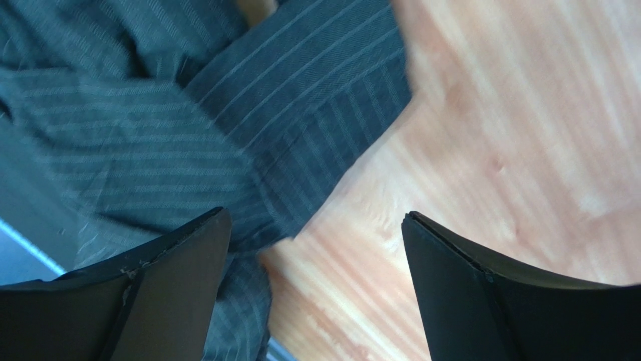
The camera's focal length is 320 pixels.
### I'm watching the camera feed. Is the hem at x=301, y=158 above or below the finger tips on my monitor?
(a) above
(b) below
(a) above

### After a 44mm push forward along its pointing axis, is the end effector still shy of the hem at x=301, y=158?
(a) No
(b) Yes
(b) Yes

